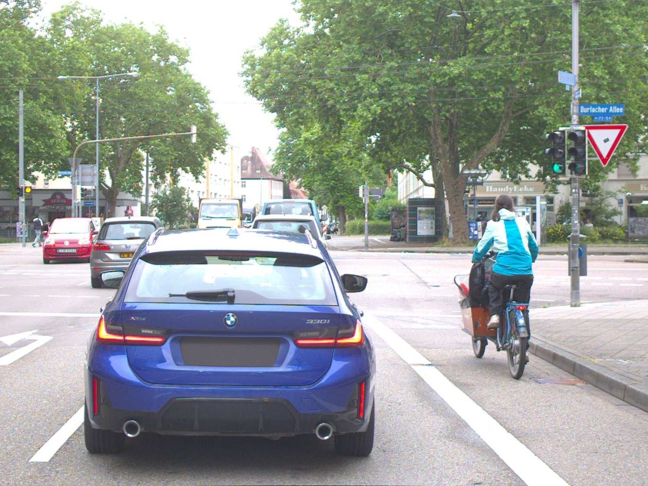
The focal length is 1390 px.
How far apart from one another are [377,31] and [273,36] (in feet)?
23.0

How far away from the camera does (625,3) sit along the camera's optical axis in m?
65.3

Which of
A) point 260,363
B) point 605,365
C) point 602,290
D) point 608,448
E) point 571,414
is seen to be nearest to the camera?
point 260,363

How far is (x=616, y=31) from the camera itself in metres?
73.9

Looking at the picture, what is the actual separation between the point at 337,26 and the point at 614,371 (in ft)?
193

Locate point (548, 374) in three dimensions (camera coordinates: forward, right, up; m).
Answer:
(14.32, 2.32, -1.34)

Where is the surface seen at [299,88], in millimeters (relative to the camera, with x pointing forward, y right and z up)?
(68574, -1211, 7588)

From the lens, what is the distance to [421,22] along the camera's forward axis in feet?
225

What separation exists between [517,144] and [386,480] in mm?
71450

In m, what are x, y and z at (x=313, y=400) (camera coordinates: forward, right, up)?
(7.78, -0.06, -0.88)

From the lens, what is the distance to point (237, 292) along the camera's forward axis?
25.9ft

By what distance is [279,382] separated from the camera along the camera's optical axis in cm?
779

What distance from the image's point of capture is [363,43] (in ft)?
227

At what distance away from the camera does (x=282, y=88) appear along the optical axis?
6910 cm

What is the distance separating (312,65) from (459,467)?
6284 centimetres

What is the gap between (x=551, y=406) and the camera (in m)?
11.7

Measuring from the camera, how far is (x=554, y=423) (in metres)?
10.7

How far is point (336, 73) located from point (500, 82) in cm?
807

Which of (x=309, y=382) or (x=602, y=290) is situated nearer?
(x=309, y=382)

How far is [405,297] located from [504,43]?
169 feet

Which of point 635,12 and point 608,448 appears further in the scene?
point 635,12

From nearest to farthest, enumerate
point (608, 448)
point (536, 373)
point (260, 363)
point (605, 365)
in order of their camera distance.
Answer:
point (260, 363) < point (608, 448) < point (536, 373) < point (605, 365)

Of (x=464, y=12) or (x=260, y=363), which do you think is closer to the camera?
(x=260, y=363)
